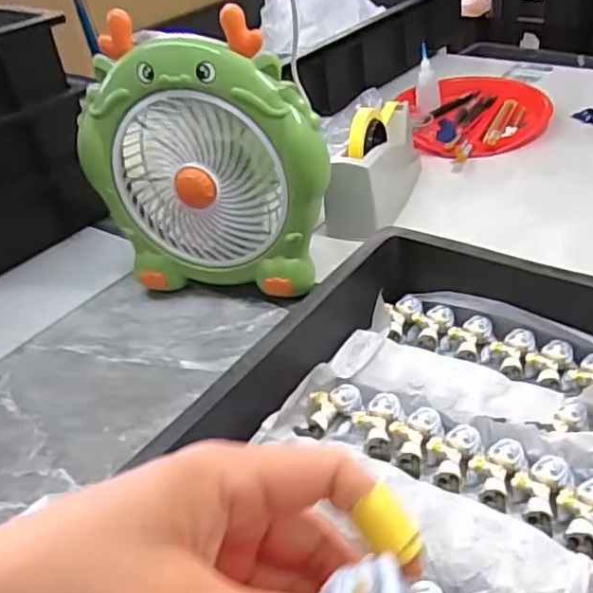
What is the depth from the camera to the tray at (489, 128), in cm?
99.4
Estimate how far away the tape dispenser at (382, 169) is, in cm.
81.3
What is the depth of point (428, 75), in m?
1.02
